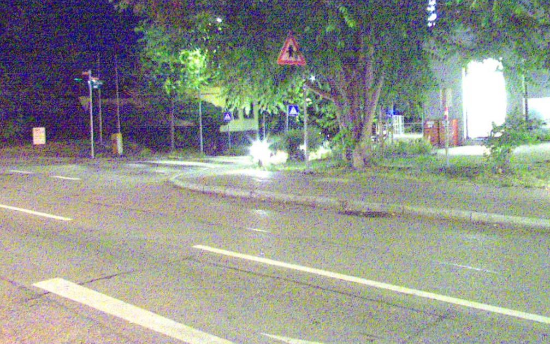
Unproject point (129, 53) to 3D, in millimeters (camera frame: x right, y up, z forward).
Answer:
(-8273, 6595, 31487)

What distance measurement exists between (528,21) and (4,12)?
3306 centimetres

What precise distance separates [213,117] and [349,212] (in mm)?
31922

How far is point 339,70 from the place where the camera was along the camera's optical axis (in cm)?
1259

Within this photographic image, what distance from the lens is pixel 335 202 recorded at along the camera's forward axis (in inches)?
361

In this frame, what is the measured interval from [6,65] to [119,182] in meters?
22.7

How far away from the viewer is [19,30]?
96.5ft

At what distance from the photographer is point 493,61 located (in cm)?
1257

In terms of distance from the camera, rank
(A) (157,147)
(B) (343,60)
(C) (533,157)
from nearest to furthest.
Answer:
(B) (343,60) < (C) (533,157) < (A) (157,147)

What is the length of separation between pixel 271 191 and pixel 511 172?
16.4ft

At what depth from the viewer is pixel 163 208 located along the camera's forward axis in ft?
31.4

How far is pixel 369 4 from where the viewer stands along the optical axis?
9384 millimetres

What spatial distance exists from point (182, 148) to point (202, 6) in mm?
27477

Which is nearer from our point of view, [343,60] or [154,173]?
[343,60]

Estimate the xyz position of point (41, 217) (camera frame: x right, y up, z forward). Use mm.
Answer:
(-3654, -682, 8991)

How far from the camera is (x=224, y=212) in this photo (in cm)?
909

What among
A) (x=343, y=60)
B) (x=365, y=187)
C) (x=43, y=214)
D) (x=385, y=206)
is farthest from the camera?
(x=343, y=60)

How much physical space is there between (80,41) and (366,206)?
2821 centimetres

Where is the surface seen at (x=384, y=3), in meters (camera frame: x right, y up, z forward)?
(2.03, 3.05, 9.81)

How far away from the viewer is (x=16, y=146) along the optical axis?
3133 centimetres

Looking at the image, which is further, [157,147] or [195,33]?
[157,147]

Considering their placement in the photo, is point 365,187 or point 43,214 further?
point 365,187

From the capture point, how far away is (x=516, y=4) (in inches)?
312
